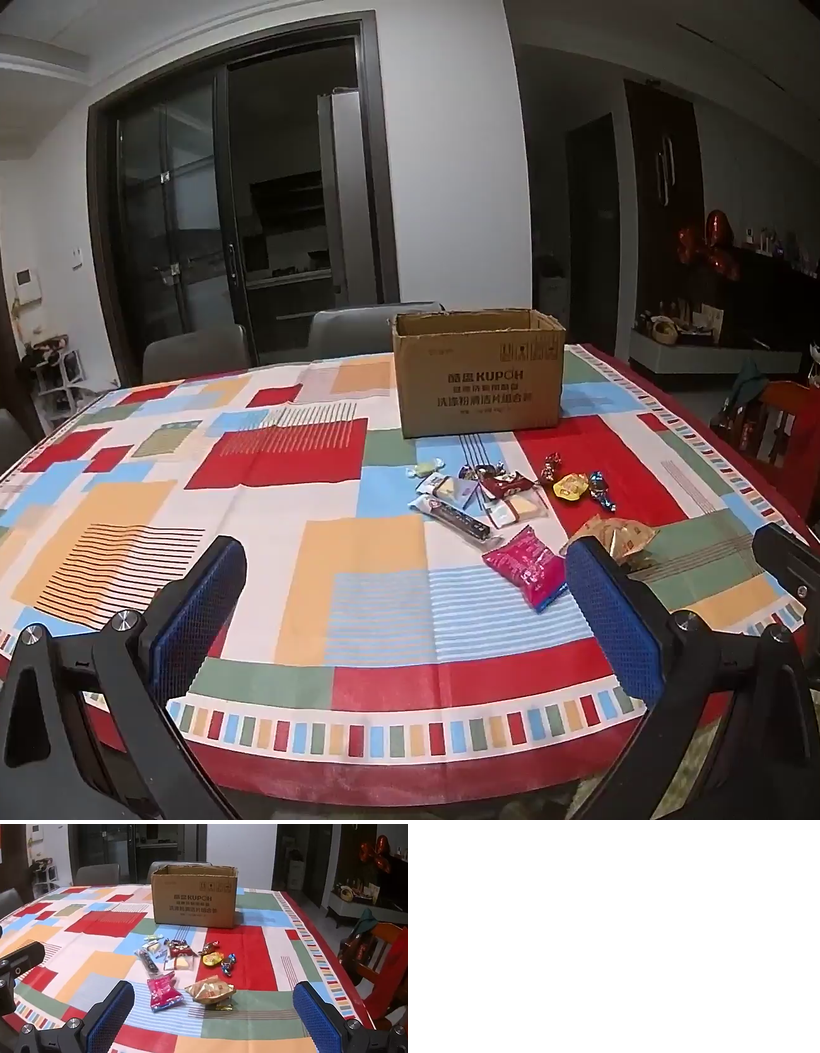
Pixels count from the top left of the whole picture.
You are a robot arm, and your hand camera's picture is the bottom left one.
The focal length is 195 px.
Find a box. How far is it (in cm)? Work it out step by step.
Pixel: (194, 900)
Endpoints: (151, 892), (236, 897)
Apparent size = √((236 - 151)² + (897 - 892)²) = 85 px
Actual size ≈ 23.4 cm
Distance = focal length · actual size / apparent size = 195 · 23.4 / 85 = 53.7 cm
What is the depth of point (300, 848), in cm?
339.4
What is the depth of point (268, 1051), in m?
0.226
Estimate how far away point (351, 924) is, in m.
2.238
